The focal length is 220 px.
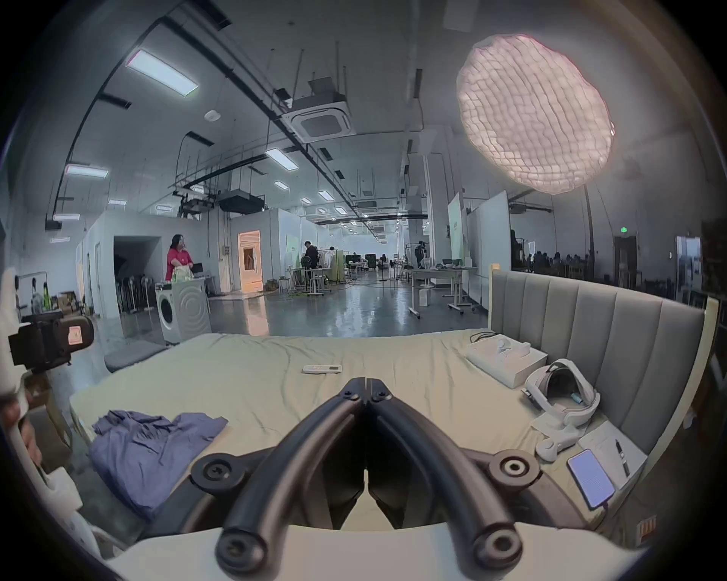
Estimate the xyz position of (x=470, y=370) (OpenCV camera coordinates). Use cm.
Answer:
(41.2, 30.5, 72.7)

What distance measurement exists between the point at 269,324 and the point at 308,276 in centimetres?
344.6

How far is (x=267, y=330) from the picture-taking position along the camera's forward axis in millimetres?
3033

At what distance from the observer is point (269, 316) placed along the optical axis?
153.07 inches

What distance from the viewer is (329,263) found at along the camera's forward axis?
7.135m

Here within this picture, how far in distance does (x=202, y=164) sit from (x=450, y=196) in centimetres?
821.9

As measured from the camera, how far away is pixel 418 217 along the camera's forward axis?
6.931 metres

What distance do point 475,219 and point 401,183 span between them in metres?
4.786

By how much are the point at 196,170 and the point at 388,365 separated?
840.5cm

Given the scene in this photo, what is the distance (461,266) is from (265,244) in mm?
6520

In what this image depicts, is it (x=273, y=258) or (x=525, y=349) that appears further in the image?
(x=273, y=258)

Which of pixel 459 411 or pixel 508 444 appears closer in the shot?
pixel 508 444

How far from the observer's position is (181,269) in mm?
2326

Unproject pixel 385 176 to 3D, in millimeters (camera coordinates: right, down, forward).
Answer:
(854, -4426, 7530)

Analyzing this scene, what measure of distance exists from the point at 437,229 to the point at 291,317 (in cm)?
457.5

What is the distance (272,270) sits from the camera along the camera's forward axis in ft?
23.923

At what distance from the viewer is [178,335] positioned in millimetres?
2057

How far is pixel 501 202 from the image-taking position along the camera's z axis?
7.725 feet

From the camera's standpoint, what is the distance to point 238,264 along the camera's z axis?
7238mm

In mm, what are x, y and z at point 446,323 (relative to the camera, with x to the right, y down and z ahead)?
(1167, 458, 2864)

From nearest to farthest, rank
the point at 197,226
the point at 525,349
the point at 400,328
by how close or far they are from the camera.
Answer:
the point at 525,349 < the point at 400,328 < the point at 197,226

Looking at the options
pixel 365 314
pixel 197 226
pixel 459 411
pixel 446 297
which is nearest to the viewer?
pixel 459 411

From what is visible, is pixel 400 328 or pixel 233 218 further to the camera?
pixel 233 218
